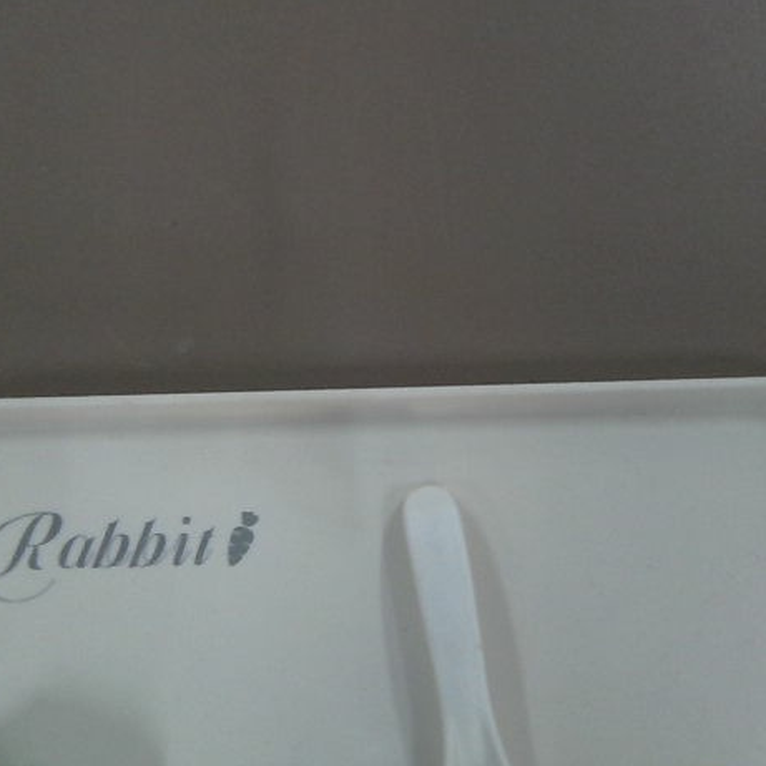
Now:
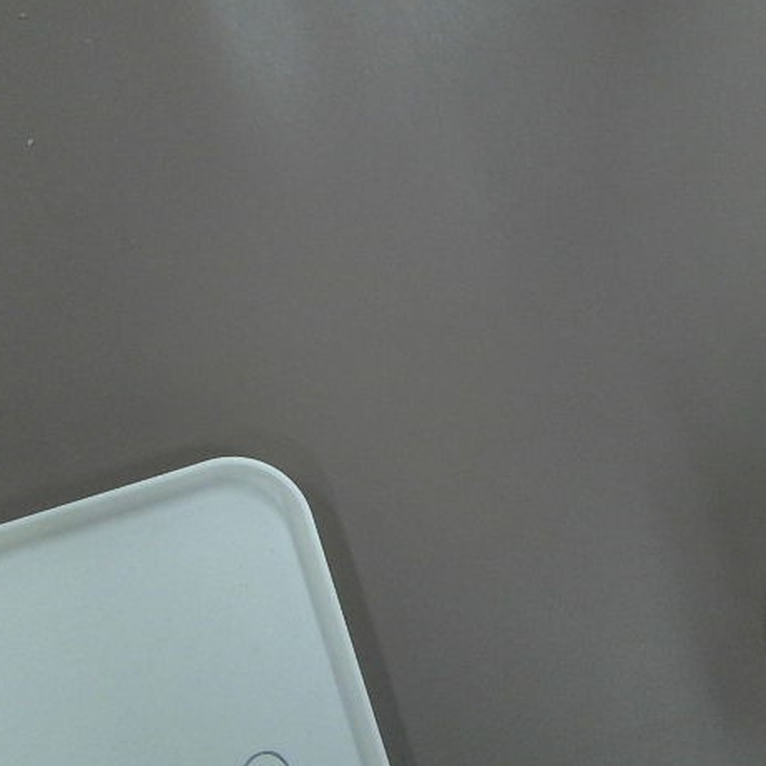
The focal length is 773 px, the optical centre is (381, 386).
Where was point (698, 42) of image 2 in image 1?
out of view
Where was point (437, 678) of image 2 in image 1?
out of view
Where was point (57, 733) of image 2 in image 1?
[486, 660]
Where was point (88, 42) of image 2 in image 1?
out of view
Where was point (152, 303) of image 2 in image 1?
[725, 152]
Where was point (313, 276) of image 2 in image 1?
out of view
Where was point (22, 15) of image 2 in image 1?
out of view
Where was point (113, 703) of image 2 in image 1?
[560, 647]
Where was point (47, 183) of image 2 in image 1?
out of view
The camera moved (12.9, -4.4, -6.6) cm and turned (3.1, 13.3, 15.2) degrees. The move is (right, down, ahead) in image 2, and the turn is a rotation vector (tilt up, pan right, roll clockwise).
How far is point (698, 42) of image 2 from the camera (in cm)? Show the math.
In image 1: out of view, so can't triangulate
Estimated depth ~ 41.3 cm
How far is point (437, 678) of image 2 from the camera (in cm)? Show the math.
In image 1: out of view, so can't triangulate
Estimated depth ~ 34.1 cm
